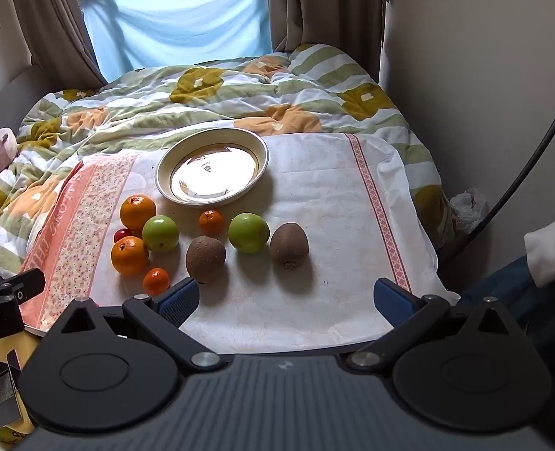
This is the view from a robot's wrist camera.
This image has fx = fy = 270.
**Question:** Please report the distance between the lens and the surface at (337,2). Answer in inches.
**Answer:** 39.2 inches

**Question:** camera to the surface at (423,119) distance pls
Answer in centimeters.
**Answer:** 100.7 centimeters

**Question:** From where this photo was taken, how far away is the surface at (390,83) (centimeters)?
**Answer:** 123.2 centimeters

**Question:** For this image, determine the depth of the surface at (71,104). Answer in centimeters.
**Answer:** 106.0 centimeters

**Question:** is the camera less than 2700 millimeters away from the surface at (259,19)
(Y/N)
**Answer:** Y

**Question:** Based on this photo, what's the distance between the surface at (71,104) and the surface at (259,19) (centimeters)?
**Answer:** 118.1 centimeters

